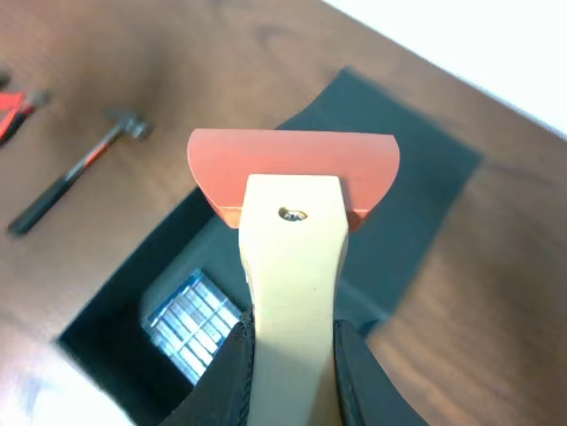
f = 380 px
closest to cam between the spot at pixel [118, 353] and the spot at pixel [34, 197]?
spot at pixel [118, 353]

closest to cam between the spot at pixel [45, 388] and the spot at pixel [13, 167]?
spot at pixel [45, 388]

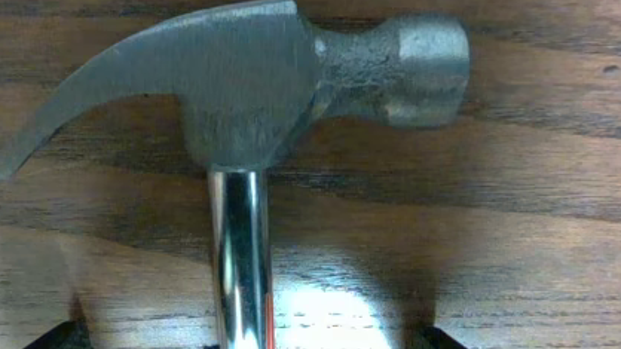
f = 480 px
closest to cam between the spot at pixel [526, 271] and the spot at pixel [184, 45]?
spot at pixel [184, 45]

closest to cam between the spot at pixel [222, 244] and the spot at pixel [562, 294]?
spot at pixel [222, 244]

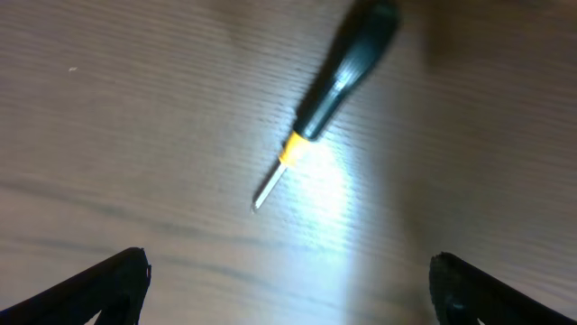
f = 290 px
closest to cam between the spot at pixel [527, 300] and the spot at pixel [321, 57]?
spot at pixel [527, 300]

closest to cam between the spot at pixel [61, 168] and the spot at pixel [199, 87]?
spot at pixel [199, 87]

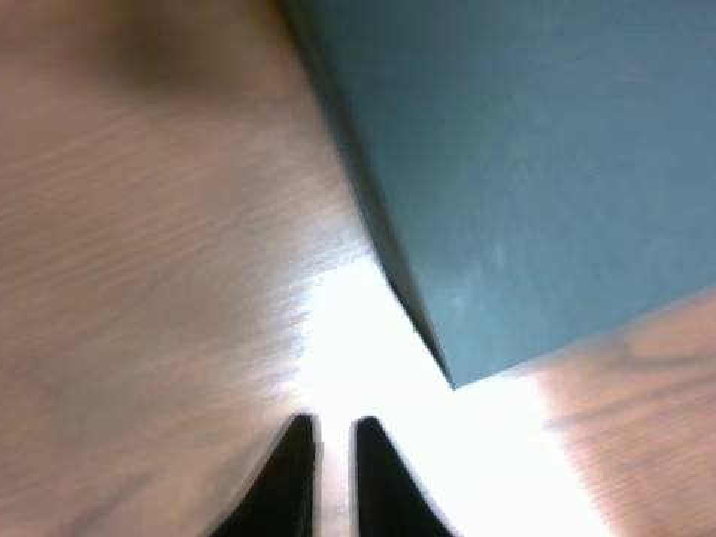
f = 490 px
closest to cam between the spot at pixel [542, 406] and the spot at pixel [151, 87]?
spot at pixel [151, 87]

closest to cam between the spot at pixel [697, 157] and the spot at pixel [41, 64]?
spot at pixel [697, 157]

